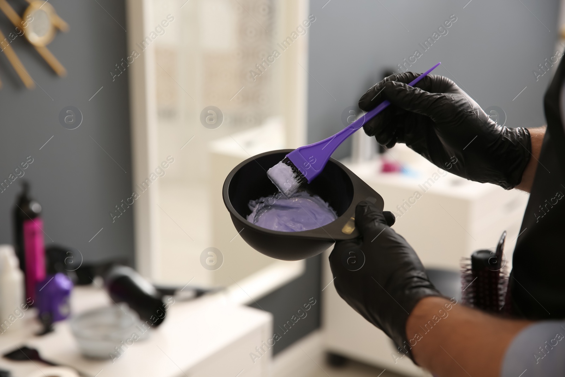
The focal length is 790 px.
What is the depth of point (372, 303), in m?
0.89
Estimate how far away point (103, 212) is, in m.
1.40
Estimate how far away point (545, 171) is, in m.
0.90
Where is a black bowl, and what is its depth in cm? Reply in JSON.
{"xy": [322, 186], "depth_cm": 100.8}
